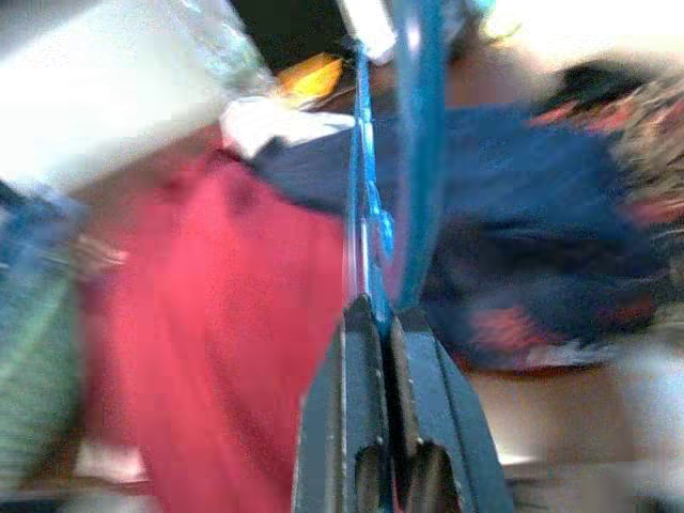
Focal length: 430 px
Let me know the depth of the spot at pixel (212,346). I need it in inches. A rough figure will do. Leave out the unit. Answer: 9
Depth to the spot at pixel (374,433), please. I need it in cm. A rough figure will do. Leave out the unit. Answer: 7
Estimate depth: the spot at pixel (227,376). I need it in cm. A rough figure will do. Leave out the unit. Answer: 22
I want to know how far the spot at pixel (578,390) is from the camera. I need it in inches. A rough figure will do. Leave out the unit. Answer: 8
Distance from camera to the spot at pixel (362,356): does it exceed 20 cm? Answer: Nope
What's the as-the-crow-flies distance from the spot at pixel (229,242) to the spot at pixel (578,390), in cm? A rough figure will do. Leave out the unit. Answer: 20
